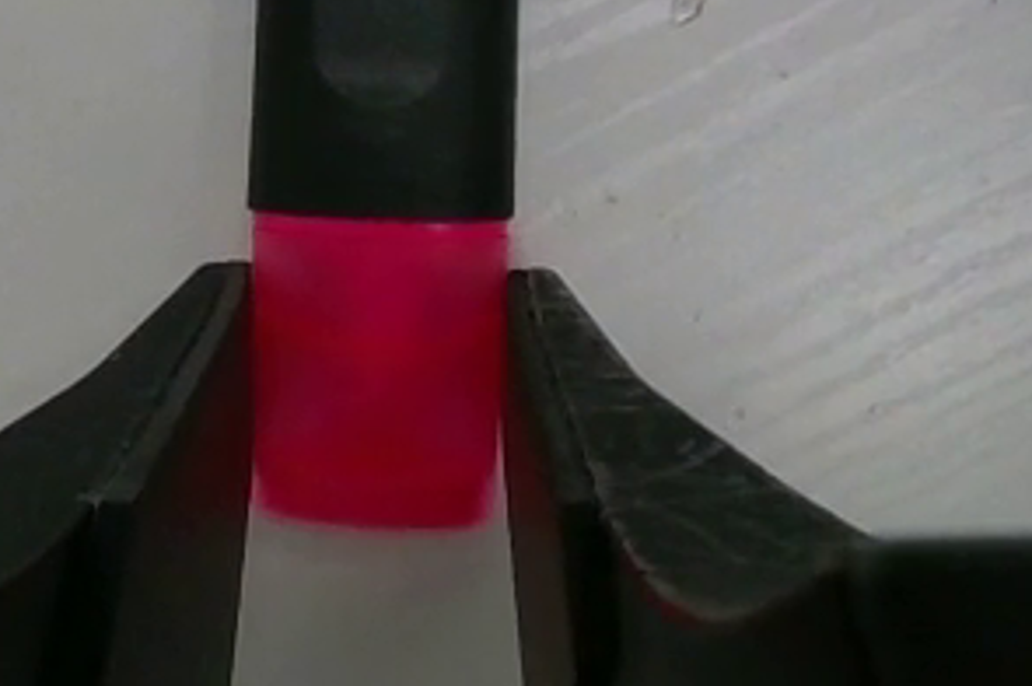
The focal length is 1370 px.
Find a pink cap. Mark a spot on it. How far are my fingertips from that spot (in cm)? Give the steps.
Where the fingertips would meet: at (378, 295), depth ~ 14.9 cm
Pink cap: at (379, 316), depth ~ 13.5 cm
Forward = object depth - fingertip depth = 13.5 - 14.9 = -1.4 cm
Right of the fingertips ~ 0.1 cm
Down from the fingertips ~ 0.1 cm
Distance = sqrt(forward**2 + right**2 + down**2) = sqrt((-1.4)**2 + 0.1**2 + 0.1**2) = 1.4 cm
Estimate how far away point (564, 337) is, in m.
0.119
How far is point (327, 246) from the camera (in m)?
0.135
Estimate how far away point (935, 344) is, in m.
0.151
